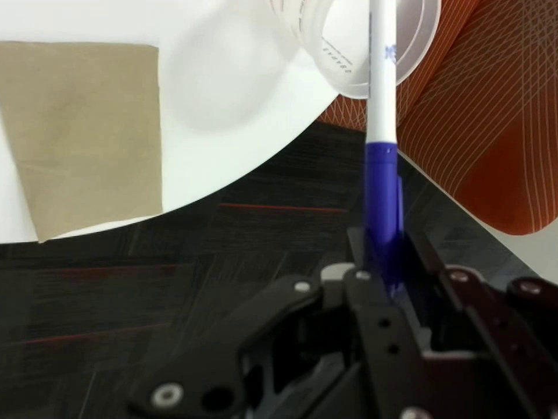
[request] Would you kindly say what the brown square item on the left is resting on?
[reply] The white table
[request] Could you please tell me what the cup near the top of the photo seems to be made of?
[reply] Clear plastic
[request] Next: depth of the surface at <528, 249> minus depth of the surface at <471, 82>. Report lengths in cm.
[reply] It's 18.1 cm deeper.
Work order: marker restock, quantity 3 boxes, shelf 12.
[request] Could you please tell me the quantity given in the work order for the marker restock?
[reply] 3 boxes
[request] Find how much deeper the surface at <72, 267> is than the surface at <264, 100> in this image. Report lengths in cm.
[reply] It's 90.0 cm deeper.
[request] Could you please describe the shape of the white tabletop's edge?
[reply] Curved, like a circle
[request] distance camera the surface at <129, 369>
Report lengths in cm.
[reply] Around 171.8 cm.
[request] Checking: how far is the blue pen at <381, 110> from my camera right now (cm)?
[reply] The depth is 16.4 cm.
